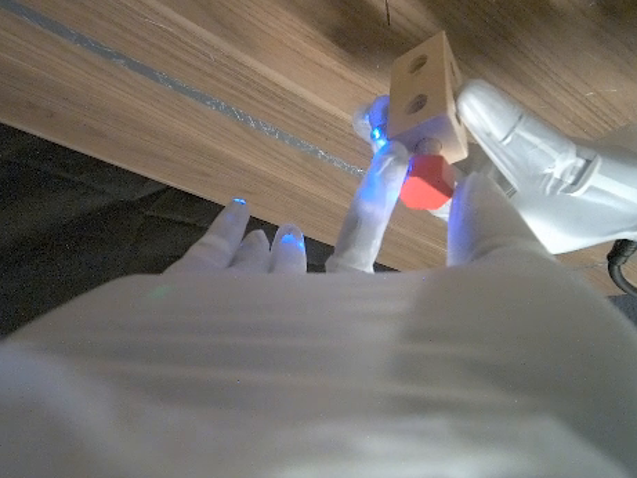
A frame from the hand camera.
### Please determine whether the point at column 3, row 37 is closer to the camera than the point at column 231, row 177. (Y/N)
Y

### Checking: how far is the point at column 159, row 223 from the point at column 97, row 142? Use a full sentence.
The point at column 159, row 223 and the point at column 97, row 142 sit about 14.8 cm from each other.

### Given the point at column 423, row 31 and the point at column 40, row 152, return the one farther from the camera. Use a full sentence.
Out of the point at column 423, row 31 and the point at column 40, row 152, the one further from the camera is the point at column 40, row 152.

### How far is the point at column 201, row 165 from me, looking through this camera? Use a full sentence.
In this image, the depth of the point at column 201, row 165 is roughly 50.3 cm.

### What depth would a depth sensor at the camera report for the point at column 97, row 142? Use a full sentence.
The camera sees the point at column 97, row 142 at a depth of 48.3 cm.

